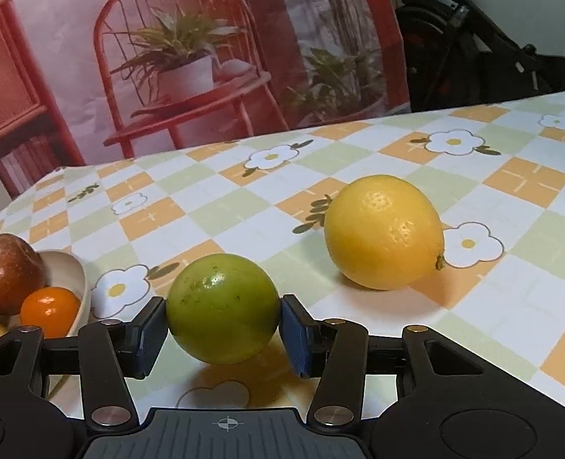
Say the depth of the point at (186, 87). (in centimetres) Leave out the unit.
85.3
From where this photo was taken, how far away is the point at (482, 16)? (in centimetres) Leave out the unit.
87.6
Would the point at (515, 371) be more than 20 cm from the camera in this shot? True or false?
false
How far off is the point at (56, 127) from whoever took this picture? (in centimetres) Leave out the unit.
73.0
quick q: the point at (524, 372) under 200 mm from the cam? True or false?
true
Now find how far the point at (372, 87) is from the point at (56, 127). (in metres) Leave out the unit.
0.918
